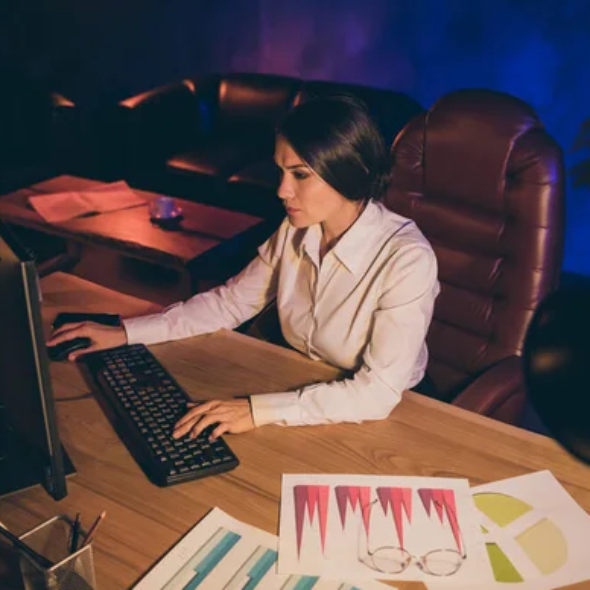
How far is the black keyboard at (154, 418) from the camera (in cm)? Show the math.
Opposite edges: (105, 350), (201, 477)
Real size across the line of sight ≈ 28.9 cm
Apparent size = sqrt((201 - 105)^2 + (477 - 350)^2) = 159 px
Focal length ≈ 690 px
Distance = focal length * real size / apparent size = 690 * 28.9 / 159 = 125.4 cm
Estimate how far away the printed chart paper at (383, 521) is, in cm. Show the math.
Opposite edges: (277, 530), (482, 537)
Real size across the line of sight ≈ 30.5 cm
Apparent size = sqrt((482 - 277)^2 + (537 - 530)^2) = 205 px
Distance = focal length * real size / apparent size = 690 * 30.5 / 205 = 102.7 cm
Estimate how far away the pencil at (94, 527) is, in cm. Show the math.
Opposite edges: (104, 510), (82, 547)
Real size across the line of sight ≈ 5.8 cm
Apparent size = sqrt((104 - 82)^2 + (547 - 510)^2) = 43 px
Distance = focal length * real size / apparent size = 690 * 5.8 / 43 = 93.1 cm
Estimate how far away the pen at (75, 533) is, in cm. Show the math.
Opposite edges: (77, 513), (73, 552)
Real size across the line of sight ≈ 5.4 cm
Apparent size = sqrt((77 - 73)^2 + (552 - 513)^2) = 39 px
Distance = focal length * real size / apparent size = 690 * 5.4 / 39 = 95.5 cm
